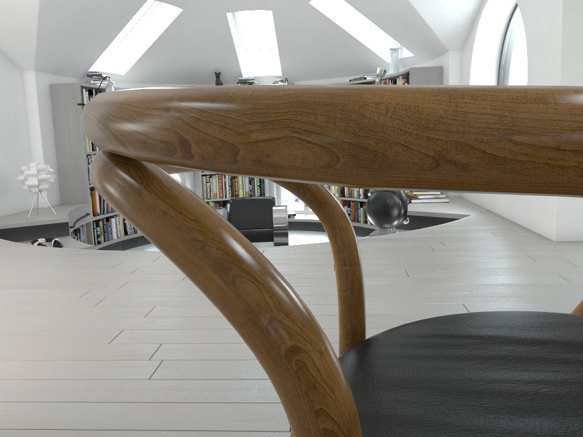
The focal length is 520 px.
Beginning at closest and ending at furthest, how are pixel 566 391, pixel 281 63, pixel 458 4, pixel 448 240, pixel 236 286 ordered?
pixel 236 286 < pixel 566 391 < pixel 448 240 < pixel 458 4 < pixel 281 63

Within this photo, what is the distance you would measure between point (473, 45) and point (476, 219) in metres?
1.79

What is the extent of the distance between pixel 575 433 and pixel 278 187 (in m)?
7.69

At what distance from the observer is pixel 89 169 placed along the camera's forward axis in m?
5.97

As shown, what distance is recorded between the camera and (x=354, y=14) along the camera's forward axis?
620 centimetres

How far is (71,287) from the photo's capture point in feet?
8.27

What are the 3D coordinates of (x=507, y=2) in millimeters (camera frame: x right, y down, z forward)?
(1815, -1815, 4291)

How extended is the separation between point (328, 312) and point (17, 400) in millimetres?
1096

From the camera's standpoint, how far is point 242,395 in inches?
55.8

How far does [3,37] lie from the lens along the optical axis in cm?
487

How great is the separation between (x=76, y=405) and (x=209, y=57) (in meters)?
6.26

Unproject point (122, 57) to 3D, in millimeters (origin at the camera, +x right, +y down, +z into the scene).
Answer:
(-2203, -2104, 6678)

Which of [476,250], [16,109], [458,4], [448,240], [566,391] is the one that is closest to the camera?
[566,391]

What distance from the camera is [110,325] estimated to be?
199 centimetres

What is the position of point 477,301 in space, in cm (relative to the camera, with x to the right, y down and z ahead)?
(76, 34, 211)

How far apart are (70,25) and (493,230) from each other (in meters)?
4.38

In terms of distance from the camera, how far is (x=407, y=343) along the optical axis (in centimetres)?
51

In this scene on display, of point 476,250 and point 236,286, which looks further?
point 476,250

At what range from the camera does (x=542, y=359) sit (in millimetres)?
467

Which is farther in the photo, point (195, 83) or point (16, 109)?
point (195, 83)

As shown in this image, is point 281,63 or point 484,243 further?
point 281,63

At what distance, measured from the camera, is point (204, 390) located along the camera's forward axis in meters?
1.46

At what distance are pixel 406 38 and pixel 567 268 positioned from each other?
12.3 ft
